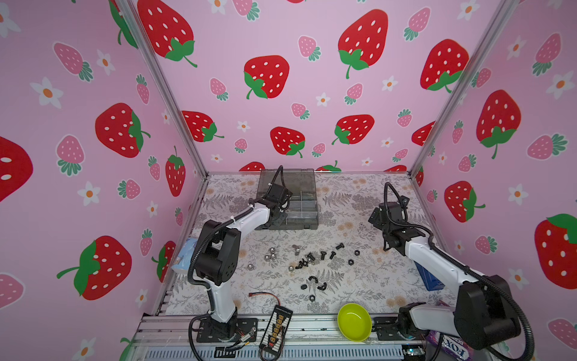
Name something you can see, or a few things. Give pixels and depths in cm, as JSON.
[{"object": "lime green bowl", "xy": [354, 322], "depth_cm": 76.6}, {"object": "red black wire", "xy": [250, 294], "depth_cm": 83.2}, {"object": "black battery charger board", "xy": [277, 327], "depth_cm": 73.7}]
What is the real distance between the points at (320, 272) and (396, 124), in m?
0.77
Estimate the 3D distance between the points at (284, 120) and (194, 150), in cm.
48.8
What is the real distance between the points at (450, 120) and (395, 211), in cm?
62.8
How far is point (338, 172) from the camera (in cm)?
126.7
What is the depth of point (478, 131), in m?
0.83
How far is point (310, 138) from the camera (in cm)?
111.5
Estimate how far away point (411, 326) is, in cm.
65.5
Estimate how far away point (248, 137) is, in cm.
109.4
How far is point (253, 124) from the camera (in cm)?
104.5
